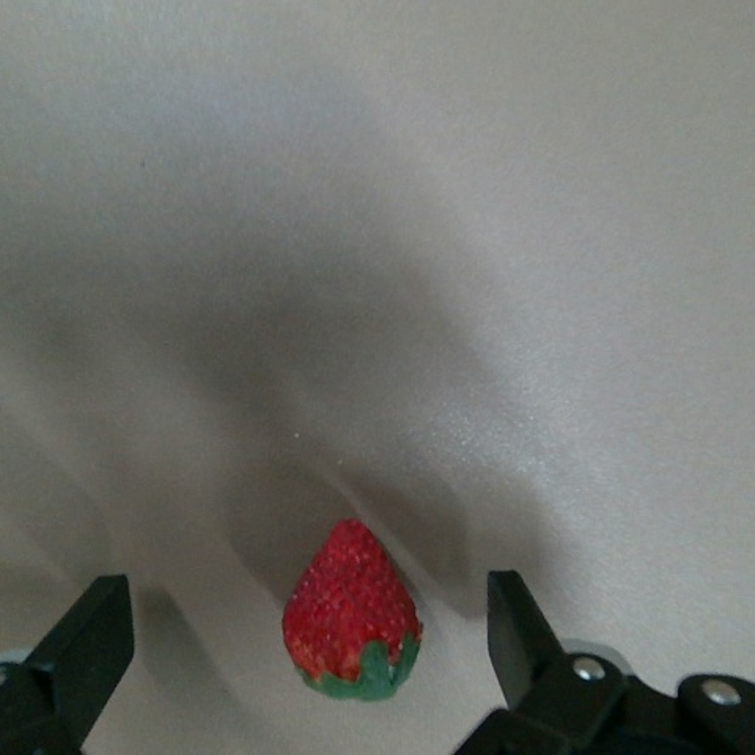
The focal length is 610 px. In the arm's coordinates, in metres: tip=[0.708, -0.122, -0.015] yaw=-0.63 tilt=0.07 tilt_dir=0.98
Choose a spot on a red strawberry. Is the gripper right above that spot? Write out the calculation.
Red strawberry: pixel (353, 628)
Spot straight below the gripper: (311, 601)
Gap right in the image ≈ 0.011 m
Gap up in the image ≈ 0.007 m (measured parallel to the ground, though from here the point appears below the landing spot)
Image right, in the arm's axes = (cos(yaw), sin(yaw)) = (cos(-0.63), sin(-0.63)) = (0.808, -0.589)
Image up, in the arm's axes = (-sin(yaw), cos(yaw)) = (0.589, 0.808)
Move = gap right × image right + gap up × image up = 0.011 × (0.808, -0.589) + 0.007 × (0.589, 0.808) = (0.013, -0.001) m
Target = tip + move = (0.708, -0.122) + (0.013, -0.001) = (0.721, -0.123) m
Length of the move = √(0.013² + (-0.001)²) = 0.013 m
Lined up (within 0.02 m)? 0.013 < 0.02, so yes
